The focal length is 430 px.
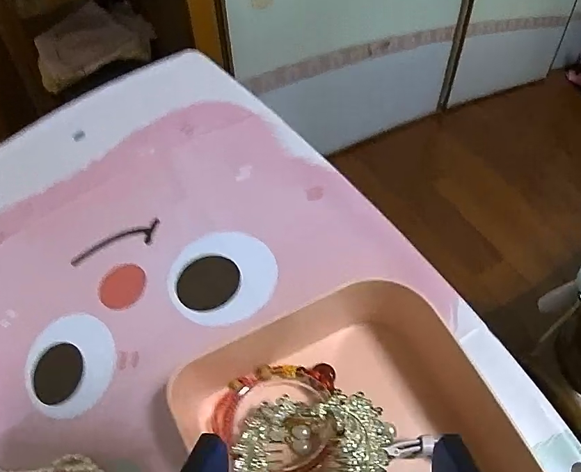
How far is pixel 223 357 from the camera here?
0.189 metres

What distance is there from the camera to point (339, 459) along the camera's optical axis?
0.159 meters

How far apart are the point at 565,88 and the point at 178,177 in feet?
6.621

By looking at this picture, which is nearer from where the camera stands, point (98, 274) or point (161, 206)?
point (98, 274)

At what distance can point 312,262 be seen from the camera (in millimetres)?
263

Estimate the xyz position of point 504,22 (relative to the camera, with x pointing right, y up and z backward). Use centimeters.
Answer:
(69.4, 78.5, -122.3)

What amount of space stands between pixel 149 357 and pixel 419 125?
135.4cm

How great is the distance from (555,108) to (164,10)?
1541 mm

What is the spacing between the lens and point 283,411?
18.5cm

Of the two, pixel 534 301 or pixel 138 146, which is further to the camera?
pixel 534 301

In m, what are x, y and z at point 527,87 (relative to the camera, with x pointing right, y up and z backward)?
(1.002, 0.716, -1.616)

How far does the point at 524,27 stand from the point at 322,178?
1.498 m

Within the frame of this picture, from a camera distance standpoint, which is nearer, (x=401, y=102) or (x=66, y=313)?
(x=66, y=313)

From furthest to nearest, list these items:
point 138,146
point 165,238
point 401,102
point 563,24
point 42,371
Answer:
point 563,24 > point 401,102 > point 138,146 > point 165,238 > point 42,371

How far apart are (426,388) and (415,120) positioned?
134.2 centimetres

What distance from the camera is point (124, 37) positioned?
3.038ft

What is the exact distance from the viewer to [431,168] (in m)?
1.264

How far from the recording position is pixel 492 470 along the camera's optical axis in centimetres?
17.1

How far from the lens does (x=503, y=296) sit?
0.977 m

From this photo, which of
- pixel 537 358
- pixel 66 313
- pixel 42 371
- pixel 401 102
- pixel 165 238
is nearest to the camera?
pixel 42 371

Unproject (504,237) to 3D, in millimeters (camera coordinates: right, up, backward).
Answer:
(592, 20, -1096)

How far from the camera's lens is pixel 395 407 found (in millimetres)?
201

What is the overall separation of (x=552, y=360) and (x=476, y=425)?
0.311 meters
